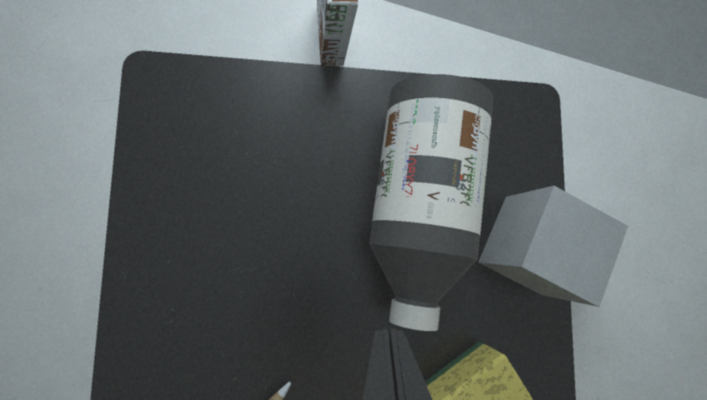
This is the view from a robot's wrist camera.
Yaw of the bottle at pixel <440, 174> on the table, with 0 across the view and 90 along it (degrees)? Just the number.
82
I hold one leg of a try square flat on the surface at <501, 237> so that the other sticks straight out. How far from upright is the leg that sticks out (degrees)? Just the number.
90
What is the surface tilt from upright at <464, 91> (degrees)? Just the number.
85
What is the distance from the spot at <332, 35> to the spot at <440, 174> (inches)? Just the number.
4
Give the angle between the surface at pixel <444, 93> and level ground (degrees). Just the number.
15
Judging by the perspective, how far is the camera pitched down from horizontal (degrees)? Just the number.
80
